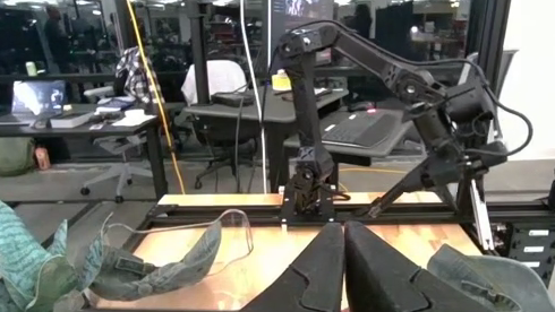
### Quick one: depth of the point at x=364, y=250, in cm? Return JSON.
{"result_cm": 8.1}

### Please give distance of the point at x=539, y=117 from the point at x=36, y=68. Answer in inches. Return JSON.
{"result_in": 177.1}

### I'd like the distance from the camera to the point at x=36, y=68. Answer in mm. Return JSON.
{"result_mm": 3433}

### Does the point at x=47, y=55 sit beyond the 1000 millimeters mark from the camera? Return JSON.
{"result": true}

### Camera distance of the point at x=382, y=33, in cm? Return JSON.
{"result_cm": 340.6}

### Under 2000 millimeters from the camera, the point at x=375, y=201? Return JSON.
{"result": true}

